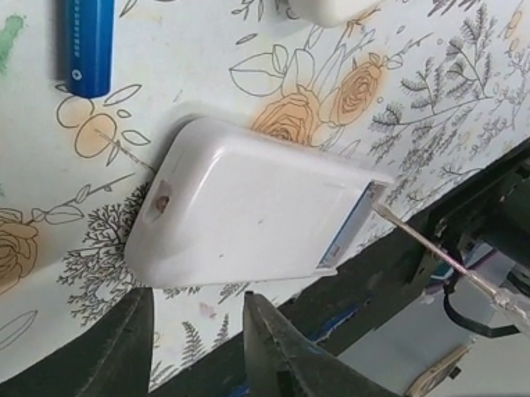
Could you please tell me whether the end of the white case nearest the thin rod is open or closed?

Open

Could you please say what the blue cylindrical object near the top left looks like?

A battery or a marker

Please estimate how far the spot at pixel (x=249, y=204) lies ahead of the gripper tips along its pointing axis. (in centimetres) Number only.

3.6

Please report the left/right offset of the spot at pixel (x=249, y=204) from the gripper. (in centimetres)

right by 1.6

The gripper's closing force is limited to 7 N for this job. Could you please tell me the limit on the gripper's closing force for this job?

The gripper's closing force is limited to 7 N.

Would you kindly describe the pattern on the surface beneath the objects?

Roses and leafy line drawings

